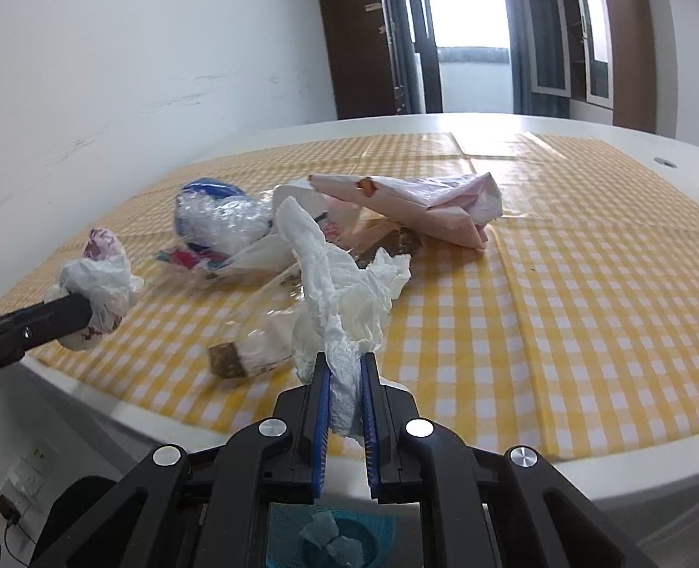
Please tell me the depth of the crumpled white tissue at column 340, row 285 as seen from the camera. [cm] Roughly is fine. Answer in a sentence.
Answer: Along the camera's viewing axis, the crumpled white tissue at column 340, row 285 is 13 centimetres out.
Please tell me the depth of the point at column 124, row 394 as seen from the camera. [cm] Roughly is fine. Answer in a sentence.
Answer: Along the camera's viewing axis, the point at column 124, row 394 is 19 centimetres out.
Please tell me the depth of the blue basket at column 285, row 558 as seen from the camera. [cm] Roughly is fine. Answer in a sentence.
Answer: Along the camera's viewing axis, the blue basket at column 285, row 558 is 59 centimetres out.
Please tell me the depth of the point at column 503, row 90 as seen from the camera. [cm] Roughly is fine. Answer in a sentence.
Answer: Along the camera's viewing axis, the point at column 503, row 90 is 287 centimetres out.
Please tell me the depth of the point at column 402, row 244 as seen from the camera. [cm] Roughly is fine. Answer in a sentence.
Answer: Along the camera's viewing axis, the point at column 402, row 244 is 26 centimetres out.
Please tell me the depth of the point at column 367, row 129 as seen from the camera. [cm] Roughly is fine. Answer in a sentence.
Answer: Along the camera's viewing axis, the point at column 367, row 129 is 88 centimetres out.
